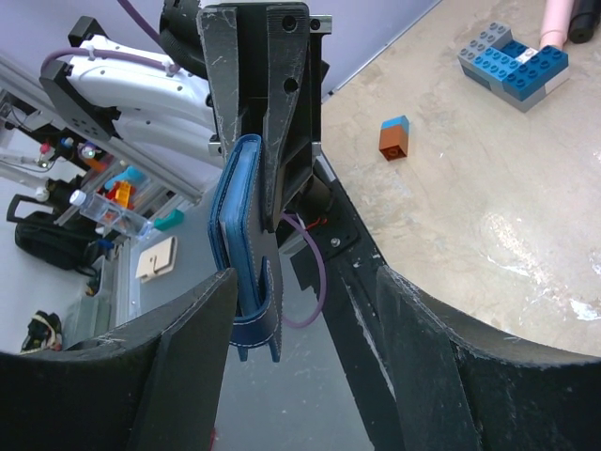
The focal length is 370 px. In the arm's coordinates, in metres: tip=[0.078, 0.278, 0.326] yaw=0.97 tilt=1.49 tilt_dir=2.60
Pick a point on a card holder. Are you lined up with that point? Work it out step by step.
Card holder: at (242, 246)
Where the gripper would land, going straight down: (489, 394)
Gap right in the picture ≈ -0.016 m
Gap up in the picture ≈ 0.010 m
Picture right, in the arm's axes = (cos(yaw), sin(yaw)) = (cos(0.97), sin(0.97)) = (0.565, 0.825)
Picture up, in the arm's axes = (-sin(yaw), cos(yaw)) = (-0.825, 0.565)
Move = gap right * picture right + gap up * picture up = -0.016 * (0.565, 0.825) + 0.010 * (-0.825, 0.565) = (-0.017, -0.008) m
New position = tip + move = (0.078, 0.278) + (-0.017, -0.008) = (0.061, 0.270) m
Distance to move = sqrt((-0.017)^2 + (-0.008)^2) = 0.019 m
Lined up (within 0.02 m)? 0.019 < 0.02, so yes
